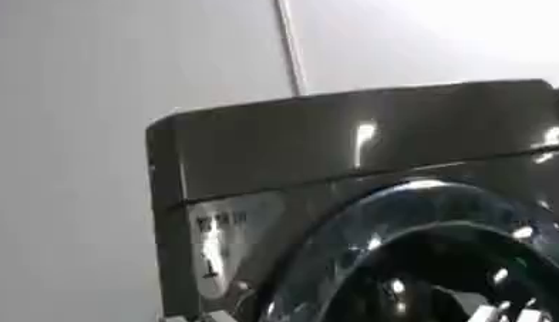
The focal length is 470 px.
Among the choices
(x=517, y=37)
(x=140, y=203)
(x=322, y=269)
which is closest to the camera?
(x=322, y=269)

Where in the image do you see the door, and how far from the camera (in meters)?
(440,254), 0.617 meters

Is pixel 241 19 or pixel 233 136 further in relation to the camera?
pixel 241 19

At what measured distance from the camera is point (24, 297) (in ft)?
4.17

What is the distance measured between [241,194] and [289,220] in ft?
0.23

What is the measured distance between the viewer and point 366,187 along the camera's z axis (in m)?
0.62

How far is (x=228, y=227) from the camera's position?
58.5 centimetres

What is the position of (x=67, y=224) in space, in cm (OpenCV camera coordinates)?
(-58.9, 18.0, 136.3)

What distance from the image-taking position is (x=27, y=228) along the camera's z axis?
1343 millimetres

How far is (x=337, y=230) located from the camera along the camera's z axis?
58.2cm

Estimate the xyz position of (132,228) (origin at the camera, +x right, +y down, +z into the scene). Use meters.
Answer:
(-0.416, 0.196, 1.382)

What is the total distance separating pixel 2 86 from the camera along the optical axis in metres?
1.51

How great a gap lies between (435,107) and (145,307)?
977 millimetres

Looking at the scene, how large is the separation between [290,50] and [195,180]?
46.78 inches

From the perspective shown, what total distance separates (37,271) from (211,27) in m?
0.95

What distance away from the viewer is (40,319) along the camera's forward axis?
1251mm

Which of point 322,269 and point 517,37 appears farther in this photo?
point 517,37

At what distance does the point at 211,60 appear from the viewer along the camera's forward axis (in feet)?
5.41
